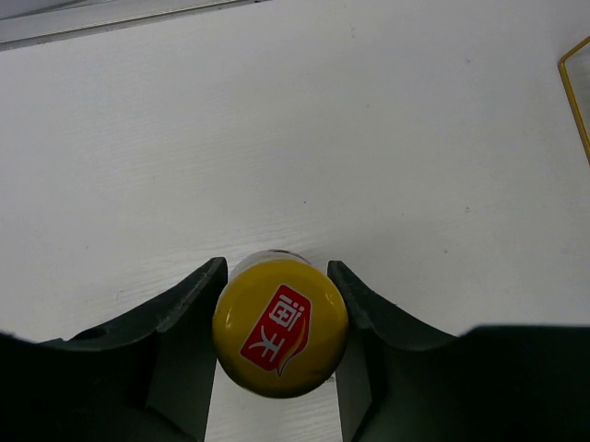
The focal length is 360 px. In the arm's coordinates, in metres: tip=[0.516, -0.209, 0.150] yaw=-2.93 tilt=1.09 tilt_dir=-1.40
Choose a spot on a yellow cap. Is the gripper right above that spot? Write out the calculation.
Yellow cap: at (279, 324)
Where the gripper would land: (277, 268)
Gap right in the picture ≈ -0.001 m
Gap up in the picture ≈ -0.019 m
Picture right, in the arm's axes = (cos(yaw), sin(yaw)) = (cos(-2.93), sin(-2.93)) = (-0.978, -0.210)
Picture up, in the arm's axes = (-sin(yaw), cos(yaw)) = (0.210, -0.978)
Move = gap right * picture right + gap up * picture up = -0.001 * (-0.978, -0.210) + (-0.019) * (0.210, -0.978) = (-0.003, 0.019) m
Goal = tip + move = (0.516, -0.209) + (-0.003, 0.019) = (0.513, -0.190) m
Length of the move = sqrt((-0.003)^2 + 0.019^2) = 0.019 m
Lined up (within 0.02 m)? 0.019 < 0.02, so yes
